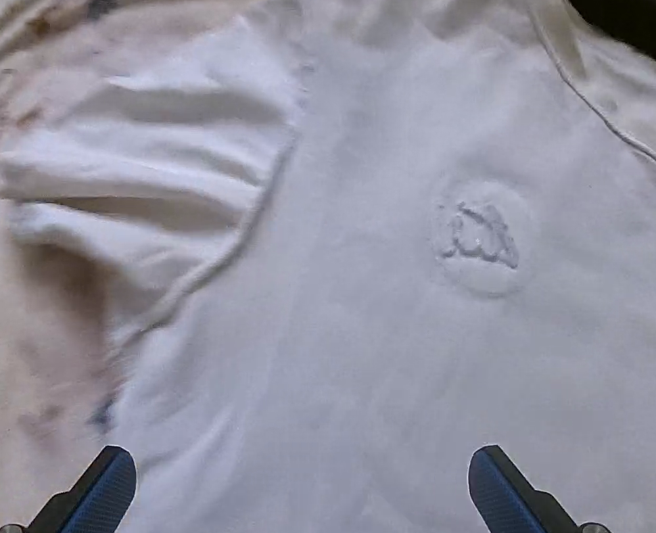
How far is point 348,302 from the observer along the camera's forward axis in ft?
0.528

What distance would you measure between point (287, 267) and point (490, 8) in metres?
0.220

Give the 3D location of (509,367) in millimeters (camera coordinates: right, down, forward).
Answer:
(74, 39, 150)

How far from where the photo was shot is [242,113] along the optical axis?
0.594 feet

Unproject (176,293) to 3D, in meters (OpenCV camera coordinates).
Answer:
(-0.064, 0.010, 0.163)

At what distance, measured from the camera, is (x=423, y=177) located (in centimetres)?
17.7

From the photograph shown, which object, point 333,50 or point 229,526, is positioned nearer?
point 229,526

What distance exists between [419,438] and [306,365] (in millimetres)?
53

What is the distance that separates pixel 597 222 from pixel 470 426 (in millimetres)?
119

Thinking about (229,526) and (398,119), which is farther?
(398,119)

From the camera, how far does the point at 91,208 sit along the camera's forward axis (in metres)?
0.167

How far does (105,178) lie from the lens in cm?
16.2

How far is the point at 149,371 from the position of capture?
0.154 metres

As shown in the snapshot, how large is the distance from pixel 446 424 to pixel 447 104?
0.503 ft

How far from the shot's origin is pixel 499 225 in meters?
0.168

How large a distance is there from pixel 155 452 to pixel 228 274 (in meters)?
0.082

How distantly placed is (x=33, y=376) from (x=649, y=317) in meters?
0.306

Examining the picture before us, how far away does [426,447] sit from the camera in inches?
5.62

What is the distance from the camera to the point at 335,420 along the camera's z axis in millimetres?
148

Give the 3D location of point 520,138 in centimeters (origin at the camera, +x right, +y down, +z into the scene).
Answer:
(9.8, -6.8, 18.4)
